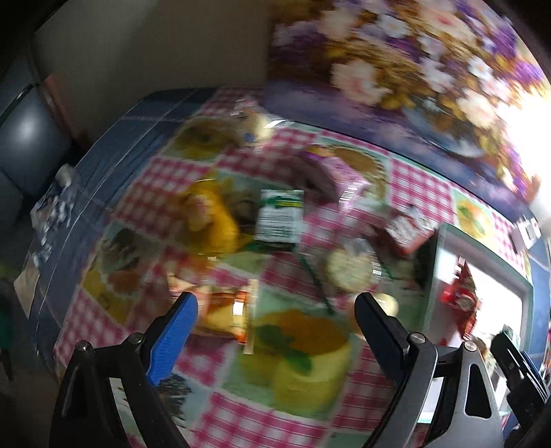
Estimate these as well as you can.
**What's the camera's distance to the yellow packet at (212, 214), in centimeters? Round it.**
About 20 cm from the camera.

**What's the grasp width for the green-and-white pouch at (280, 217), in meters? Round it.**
Roughly 0.05 m.

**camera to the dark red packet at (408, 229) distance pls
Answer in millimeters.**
It's 204 mm away.

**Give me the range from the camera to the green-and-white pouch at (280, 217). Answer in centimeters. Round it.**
That's 22 cm.

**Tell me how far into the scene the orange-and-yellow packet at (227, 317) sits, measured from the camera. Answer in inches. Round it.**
I'd estimate 7 in.

